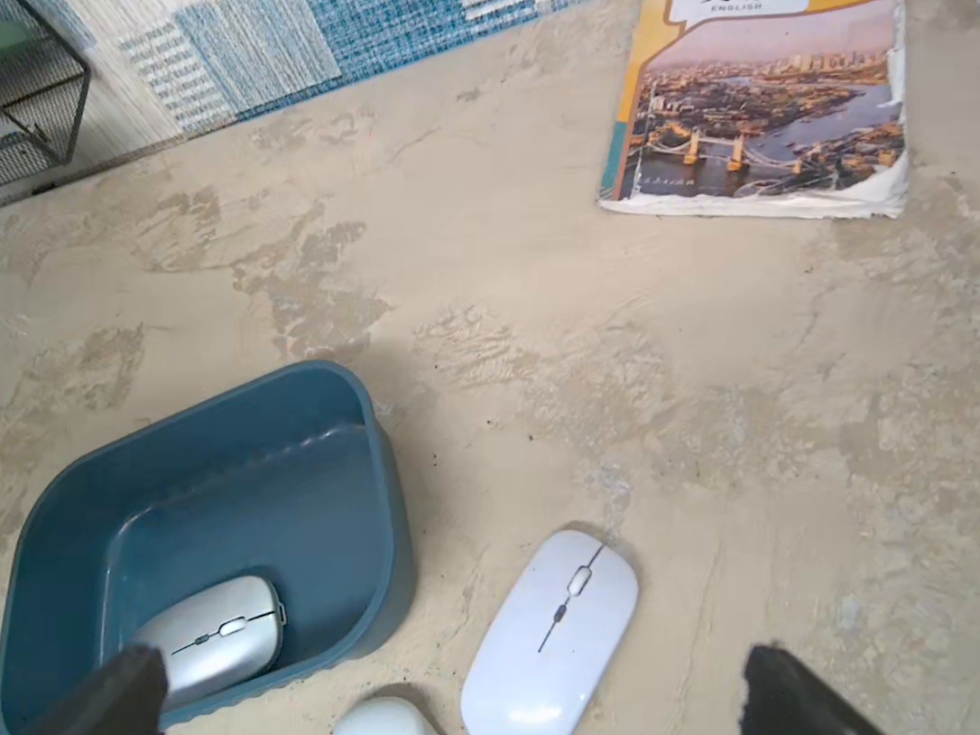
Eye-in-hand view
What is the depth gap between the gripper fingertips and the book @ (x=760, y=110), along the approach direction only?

Approx. 38.9 centimeters.

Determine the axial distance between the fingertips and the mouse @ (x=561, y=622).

About 15.4 centimeters along the axis.

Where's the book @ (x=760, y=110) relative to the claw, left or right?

Right, judging by the image.

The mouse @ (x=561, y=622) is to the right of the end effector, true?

Yes

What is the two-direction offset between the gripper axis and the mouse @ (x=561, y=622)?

The gripper should go 5.4 centimeters right and 16.9 centimeters down.

